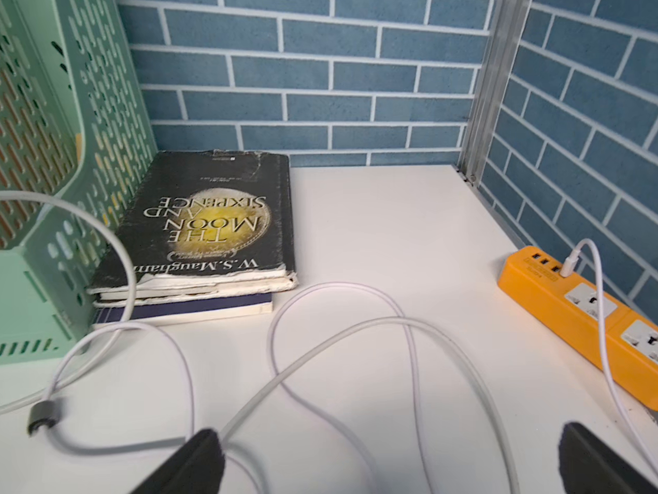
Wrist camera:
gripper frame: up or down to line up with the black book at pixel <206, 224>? down
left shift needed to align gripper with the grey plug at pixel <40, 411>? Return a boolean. true
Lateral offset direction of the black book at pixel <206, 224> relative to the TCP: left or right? left
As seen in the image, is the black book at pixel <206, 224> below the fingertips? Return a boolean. false
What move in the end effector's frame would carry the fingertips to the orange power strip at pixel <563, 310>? 16.0 cm to the right / 10.3 cm down / 19.1 cm forward
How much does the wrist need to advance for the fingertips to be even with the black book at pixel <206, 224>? about 24.2 cm
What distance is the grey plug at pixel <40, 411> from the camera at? about 21.5 cm
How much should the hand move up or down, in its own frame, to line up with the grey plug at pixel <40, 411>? 9.6 cm down
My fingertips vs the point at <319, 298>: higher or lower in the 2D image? lower
